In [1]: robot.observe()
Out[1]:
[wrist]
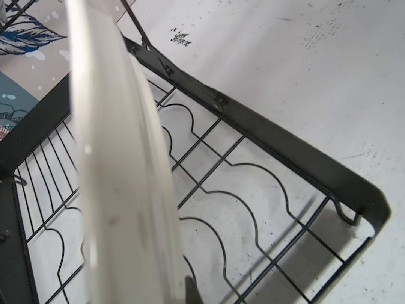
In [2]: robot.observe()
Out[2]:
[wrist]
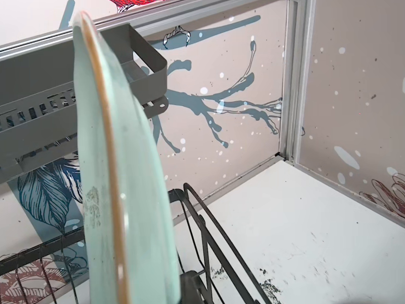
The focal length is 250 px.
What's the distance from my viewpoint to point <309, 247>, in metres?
0.530 meters
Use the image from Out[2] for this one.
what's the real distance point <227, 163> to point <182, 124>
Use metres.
0.189 meters
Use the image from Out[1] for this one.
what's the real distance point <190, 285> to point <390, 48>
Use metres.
0.305 meters
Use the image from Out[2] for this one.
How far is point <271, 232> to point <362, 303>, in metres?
0.168 meters
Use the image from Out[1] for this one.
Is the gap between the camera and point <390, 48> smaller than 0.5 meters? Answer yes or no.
Yes
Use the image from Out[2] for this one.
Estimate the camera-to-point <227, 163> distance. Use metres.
0.687 meters
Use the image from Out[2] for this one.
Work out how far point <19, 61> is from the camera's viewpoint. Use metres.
0.280 meters
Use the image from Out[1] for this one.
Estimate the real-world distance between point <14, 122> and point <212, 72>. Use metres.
0.448 meters
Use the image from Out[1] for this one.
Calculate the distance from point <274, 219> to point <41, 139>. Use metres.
0.375 meters
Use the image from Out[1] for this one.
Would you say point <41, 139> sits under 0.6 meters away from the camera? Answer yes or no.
Yes
